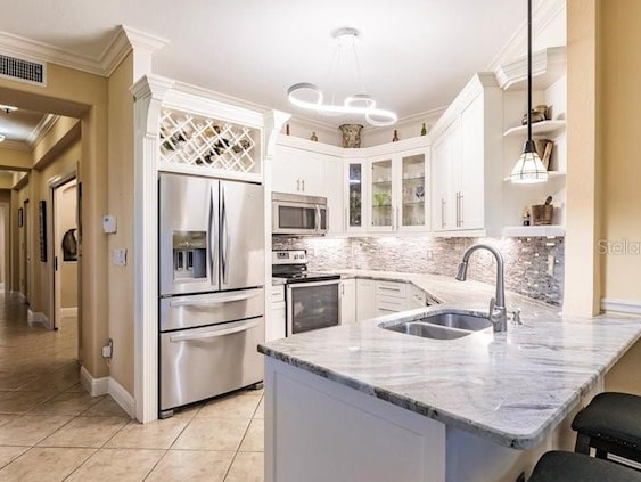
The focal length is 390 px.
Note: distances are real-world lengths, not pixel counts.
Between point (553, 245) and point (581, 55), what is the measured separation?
3.47ft

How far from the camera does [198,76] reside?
11.5 feet

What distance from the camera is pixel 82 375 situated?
3537 millimetres

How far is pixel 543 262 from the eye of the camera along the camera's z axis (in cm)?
255

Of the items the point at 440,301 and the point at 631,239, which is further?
the point at 440,301

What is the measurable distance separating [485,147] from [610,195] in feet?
2.67

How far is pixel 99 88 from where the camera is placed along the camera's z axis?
3.19 meters

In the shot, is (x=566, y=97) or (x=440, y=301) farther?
(x=440, y=301)

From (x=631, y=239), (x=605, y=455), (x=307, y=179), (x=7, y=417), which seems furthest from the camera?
(x=307, y=179)

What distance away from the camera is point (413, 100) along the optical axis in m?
4.07

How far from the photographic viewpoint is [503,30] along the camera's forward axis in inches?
106

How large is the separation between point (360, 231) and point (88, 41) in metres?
3.11

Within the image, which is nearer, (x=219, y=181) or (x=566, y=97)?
(x=566, y=97)

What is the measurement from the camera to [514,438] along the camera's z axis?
2.62ft

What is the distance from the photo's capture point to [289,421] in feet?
4.62

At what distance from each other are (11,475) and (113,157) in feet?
7.17

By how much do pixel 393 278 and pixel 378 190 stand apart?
1.10m

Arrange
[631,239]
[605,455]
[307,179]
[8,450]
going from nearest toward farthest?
[605,455], [631,239], [8,450], [307,179]

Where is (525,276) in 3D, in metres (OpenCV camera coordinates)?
(1.47, 0.25, 2.82)

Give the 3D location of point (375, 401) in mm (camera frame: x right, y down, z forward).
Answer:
(156, 460, 1120)

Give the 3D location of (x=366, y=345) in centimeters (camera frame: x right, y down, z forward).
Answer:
(17, 39, 146)

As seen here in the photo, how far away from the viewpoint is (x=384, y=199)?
456cm

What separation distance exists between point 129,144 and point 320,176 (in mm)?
2143
